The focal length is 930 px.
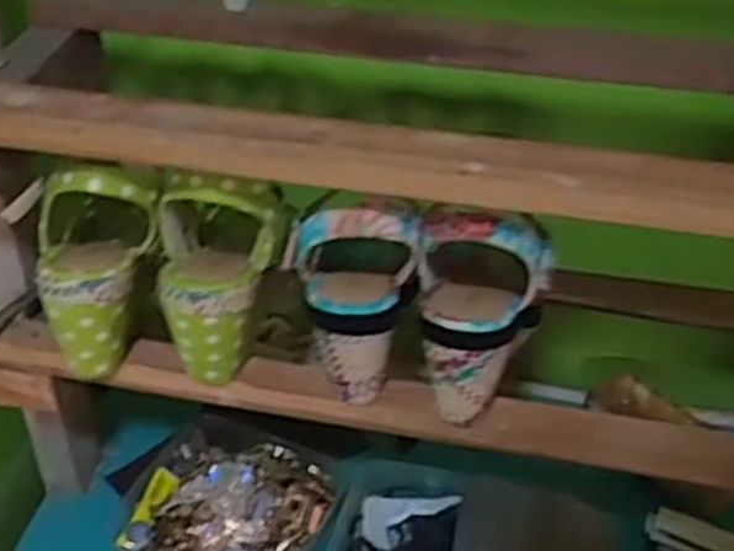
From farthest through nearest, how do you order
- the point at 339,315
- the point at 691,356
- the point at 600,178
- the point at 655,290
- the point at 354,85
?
the point at 691,356 > the point at 354,85 > the point at 655,290 > the point at 339,315 > the point at 600,178

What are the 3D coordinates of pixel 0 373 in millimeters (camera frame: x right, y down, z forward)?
(-268, 71, 677)

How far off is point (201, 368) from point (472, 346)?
188 millimetres

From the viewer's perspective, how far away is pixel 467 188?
0.501 metres

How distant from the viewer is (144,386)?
0.652m

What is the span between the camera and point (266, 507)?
0.774m

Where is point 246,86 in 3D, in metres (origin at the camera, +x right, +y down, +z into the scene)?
(-0.112, -0.176, 0.866)

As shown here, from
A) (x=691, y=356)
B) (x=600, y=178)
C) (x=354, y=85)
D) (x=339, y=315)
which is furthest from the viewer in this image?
(x=691, y=356)

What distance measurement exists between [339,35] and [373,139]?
0.499 feet

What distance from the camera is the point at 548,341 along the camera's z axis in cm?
97.4

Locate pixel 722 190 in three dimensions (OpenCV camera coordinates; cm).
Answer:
(18.7, -4.5, 49.4)

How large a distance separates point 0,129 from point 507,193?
29.5cm

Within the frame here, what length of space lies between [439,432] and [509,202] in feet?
0.622

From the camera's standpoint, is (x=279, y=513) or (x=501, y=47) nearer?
(x=501, y=47)

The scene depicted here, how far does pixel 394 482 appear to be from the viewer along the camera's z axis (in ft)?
2.728

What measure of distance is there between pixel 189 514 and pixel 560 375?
434 millimetres

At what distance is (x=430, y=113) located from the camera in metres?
0.856

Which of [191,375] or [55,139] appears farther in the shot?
[191,375]

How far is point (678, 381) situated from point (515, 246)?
0.505 m

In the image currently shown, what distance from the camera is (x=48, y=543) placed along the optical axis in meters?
0.830

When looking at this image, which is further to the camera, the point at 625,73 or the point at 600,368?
the point at 600,368

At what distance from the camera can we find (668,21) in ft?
2.557

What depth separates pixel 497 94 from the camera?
82.2 cm
